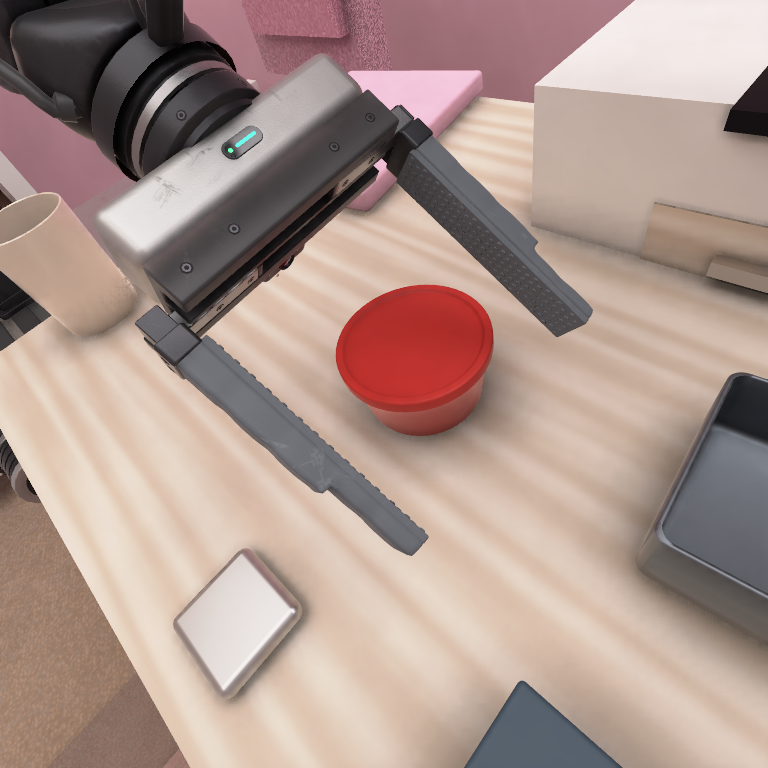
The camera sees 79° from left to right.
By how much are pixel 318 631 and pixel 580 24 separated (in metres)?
2.014

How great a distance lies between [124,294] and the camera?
1.594 feet

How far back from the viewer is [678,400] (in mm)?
297

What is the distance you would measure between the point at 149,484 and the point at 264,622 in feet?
0.506

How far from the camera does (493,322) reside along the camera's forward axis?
37.1 cm

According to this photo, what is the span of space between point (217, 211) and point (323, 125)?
6.2 cm

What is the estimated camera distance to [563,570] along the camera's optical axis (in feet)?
0.830

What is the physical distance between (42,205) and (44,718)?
3.842 ft

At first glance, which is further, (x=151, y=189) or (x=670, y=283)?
(x=670, y=283)

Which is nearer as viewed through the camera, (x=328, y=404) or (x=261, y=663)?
(x=261, y=663)

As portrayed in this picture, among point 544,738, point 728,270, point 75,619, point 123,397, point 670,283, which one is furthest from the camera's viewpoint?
point 75,619

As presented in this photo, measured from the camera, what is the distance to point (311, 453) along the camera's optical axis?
7.15 inches

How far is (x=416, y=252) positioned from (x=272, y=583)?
0.314m

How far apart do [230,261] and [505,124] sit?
1.646 ft

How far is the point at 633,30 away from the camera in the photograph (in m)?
0.356

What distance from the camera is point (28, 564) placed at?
4.244 feet

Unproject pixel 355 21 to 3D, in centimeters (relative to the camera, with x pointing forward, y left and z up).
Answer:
(112.8, 6.9, 87.8)

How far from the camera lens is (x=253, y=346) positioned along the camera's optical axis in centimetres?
41.9

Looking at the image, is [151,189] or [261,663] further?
[261,663]

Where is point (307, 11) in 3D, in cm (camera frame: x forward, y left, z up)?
(116.1, 19.1, 92.8)

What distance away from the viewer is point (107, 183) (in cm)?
188.6

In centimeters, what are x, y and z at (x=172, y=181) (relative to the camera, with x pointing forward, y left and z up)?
(17.7, 8.0, 7.7)

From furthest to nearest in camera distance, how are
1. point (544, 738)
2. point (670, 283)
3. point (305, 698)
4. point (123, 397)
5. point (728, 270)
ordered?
1. point (123, 397)
2. point (670, 283)
3. point (728, 270)
4. point (305, 698)
5. point (544, 738)
